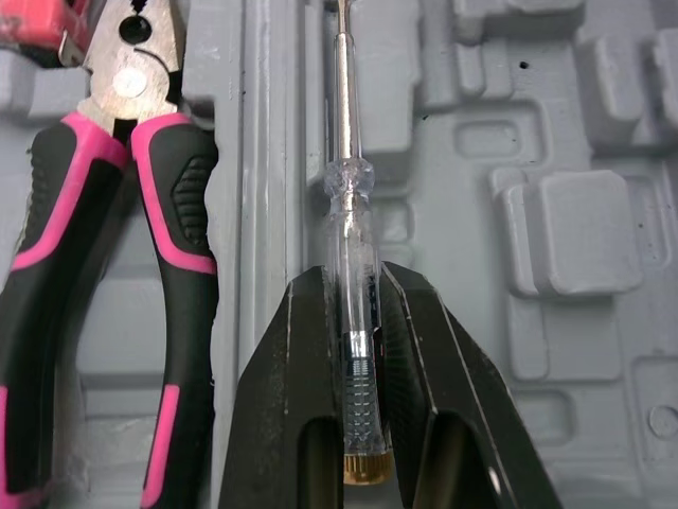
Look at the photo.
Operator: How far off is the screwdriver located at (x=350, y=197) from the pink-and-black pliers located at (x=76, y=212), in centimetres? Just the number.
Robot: 7.4
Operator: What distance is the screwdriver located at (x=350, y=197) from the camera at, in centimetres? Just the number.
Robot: 10.2
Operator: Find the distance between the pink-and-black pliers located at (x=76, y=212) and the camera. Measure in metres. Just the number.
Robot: 0.111
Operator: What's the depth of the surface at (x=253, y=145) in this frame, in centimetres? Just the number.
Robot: 11.3
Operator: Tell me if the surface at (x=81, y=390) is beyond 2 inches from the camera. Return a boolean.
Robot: true
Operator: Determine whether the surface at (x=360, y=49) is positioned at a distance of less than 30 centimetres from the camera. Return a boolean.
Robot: true
